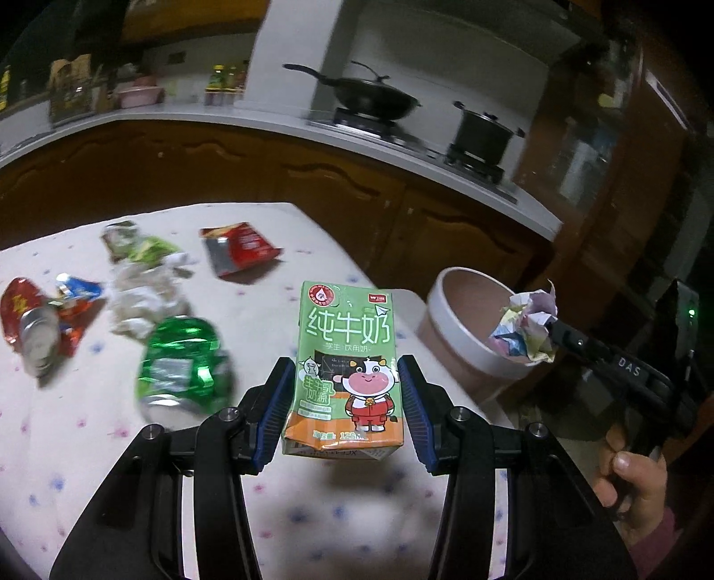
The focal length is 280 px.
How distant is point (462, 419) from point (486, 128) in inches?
39.91

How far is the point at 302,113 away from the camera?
91.9 cm

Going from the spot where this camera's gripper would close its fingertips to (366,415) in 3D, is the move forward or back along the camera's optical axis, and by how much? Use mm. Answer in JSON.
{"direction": "back", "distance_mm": 32}

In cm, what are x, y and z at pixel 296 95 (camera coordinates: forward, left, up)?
(89.0, 18.8, 79.9)

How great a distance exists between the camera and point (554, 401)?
0.977m

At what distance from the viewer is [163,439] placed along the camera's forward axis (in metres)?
0.061

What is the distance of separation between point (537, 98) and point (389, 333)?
1428mm

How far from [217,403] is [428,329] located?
28.6cm

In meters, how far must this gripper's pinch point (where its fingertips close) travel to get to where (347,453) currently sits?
0.045

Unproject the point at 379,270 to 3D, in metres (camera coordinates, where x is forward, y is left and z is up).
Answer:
(0.903, -0.118, 0.079)

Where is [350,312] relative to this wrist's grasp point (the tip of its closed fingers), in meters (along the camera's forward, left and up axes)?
(0.000, -0.003, 0.026)

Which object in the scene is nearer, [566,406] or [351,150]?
[351,150]

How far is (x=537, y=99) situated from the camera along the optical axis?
2.576 ft

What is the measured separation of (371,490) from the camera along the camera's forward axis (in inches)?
6.54

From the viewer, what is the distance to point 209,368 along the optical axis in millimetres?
176

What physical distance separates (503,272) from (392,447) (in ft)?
2.811

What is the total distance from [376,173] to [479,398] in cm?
63.2

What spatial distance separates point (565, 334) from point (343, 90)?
96.8 cm

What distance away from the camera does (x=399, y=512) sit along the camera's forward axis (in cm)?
15.4

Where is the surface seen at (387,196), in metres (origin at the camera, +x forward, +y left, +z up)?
(0.756, -0.125, 0.280)

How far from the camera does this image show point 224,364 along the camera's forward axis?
7.44 inches

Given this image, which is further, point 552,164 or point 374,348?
point 552,164

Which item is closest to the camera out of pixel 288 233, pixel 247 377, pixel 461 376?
pixel 247 377

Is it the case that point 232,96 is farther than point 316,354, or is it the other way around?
point 232,96

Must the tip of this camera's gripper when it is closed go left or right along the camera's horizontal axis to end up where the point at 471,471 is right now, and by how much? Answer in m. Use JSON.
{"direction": "right", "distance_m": 0.031}

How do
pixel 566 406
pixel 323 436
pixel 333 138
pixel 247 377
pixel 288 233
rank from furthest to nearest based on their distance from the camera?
pixel 566 406
pixel 333 138
pixel 288 233
pixel 247 377
pixel 323 436

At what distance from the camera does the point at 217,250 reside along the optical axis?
0.284 m
